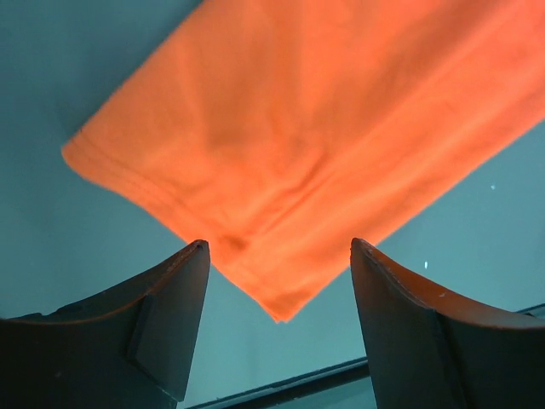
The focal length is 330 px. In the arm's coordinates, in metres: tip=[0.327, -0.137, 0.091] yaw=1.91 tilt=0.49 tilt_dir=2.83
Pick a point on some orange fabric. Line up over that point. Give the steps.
Orange fabric: pixel (286, 129)
Going straight down, the gripper lands at: (244, 183)
Offset right in the image ~ 0.027 m
Offset up in the image ~ 0.032 m
Image right, in the arm's axes = (cos(yaw), sin(yaw)) = (cos(1.91), sin(1.91)) = (-0.333, 0.943)
Image up, in the arm's axes = (-sin(yaw), cos(yaw)) = (-0.943, -0.333)
Move = offset right * image right + offset up * image up = 0.027 * (-0.333, 0.943) + 0.032 * (-0.943, -0.333) = (-0.039, 0.015) m
Target = tip + move = (0.327, -0.137) + (-0.039, 0.015) = (0.288, -0.122) m
Length of the move = sqrt((-0.039)**2 + 0.015**2) = 0.042 m
Already lined up (within 0.02 m)? 0.042 >= 0.02, so no
